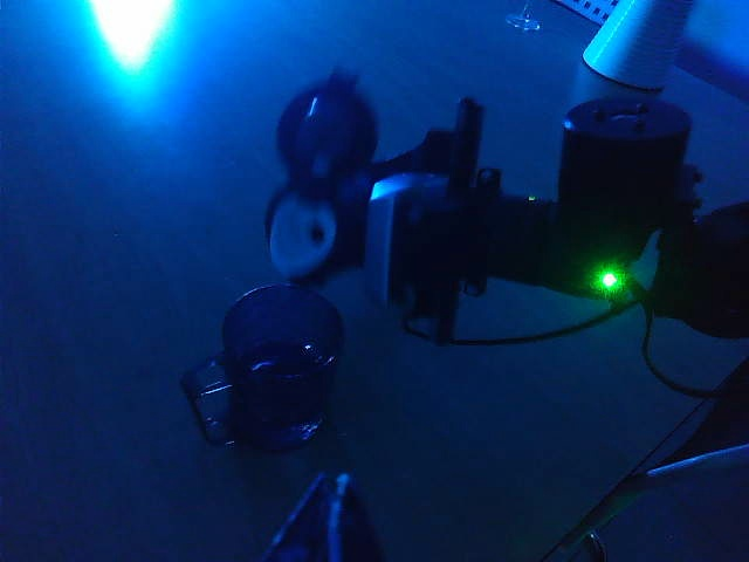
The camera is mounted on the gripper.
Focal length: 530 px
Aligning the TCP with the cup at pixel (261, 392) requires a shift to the left.
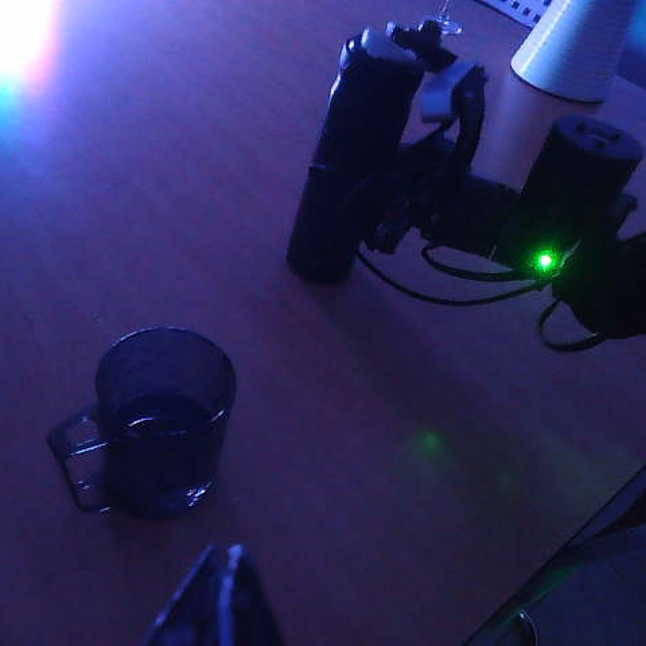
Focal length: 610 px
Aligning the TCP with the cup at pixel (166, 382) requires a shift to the left.
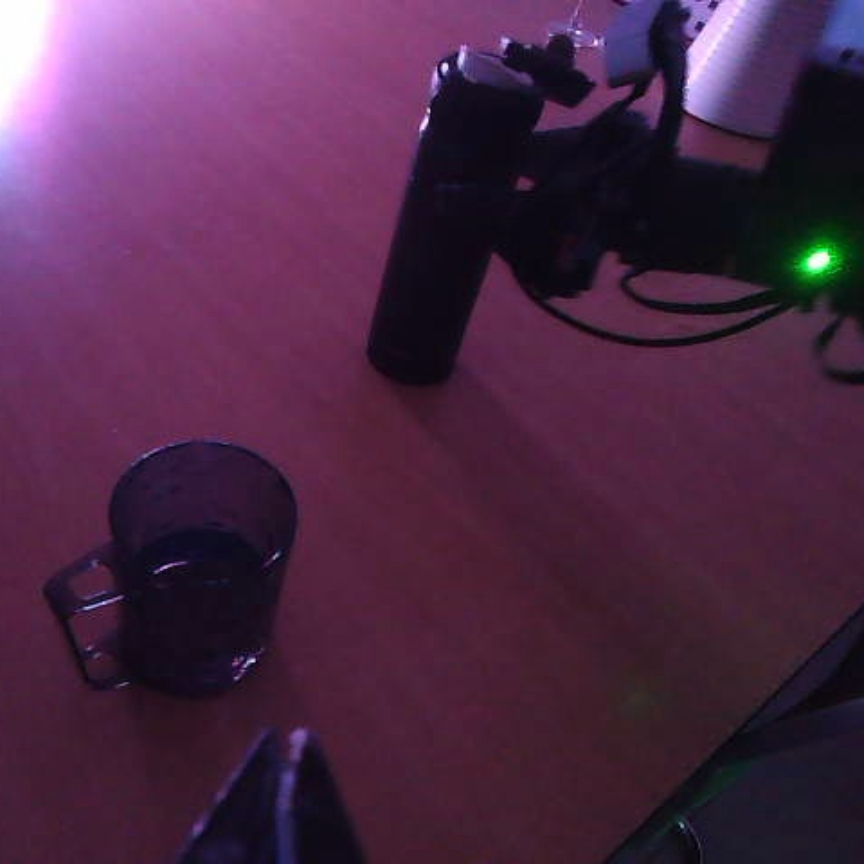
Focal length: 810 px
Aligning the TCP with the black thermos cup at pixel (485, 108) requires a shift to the right.
